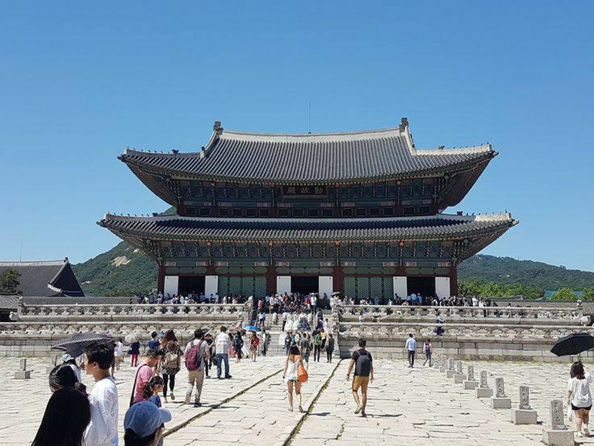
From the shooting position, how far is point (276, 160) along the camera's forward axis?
46093 mm

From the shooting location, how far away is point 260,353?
27078mm

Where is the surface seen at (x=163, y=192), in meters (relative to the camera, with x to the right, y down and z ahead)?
(-11.19, -2.58, 44.99)

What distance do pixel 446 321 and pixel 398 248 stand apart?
847 centimetres

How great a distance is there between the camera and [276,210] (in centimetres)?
4231

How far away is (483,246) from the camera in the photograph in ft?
138

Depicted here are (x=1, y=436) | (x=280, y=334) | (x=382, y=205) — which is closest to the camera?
(x=1, y=436)

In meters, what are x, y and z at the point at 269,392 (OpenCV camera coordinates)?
(-0.81, 5.04, 15.96)

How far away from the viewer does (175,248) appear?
3984cm

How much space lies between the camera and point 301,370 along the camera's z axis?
13078 millimetres

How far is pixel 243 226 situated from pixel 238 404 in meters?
27.1

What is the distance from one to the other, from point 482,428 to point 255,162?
35646mm

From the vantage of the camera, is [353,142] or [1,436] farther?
[353,142]

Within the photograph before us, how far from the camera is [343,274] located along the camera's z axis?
130ft

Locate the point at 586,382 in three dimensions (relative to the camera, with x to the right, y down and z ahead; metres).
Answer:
(6.12, 3.36, 11.33)

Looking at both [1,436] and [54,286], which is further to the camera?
[54,286]

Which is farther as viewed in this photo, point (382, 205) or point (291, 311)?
point (382, 205)

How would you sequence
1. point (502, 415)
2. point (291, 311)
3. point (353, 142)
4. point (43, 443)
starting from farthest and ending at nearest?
point (353, 142)
point (291, 311)
point (502, 415)
point (43, 443)

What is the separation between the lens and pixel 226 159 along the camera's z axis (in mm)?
45591

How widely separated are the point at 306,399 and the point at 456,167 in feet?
90.2

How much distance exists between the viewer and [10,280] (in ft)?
180

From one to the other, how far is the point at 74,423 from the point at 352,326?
25.4 metres

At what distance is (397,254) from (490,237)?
6.60m
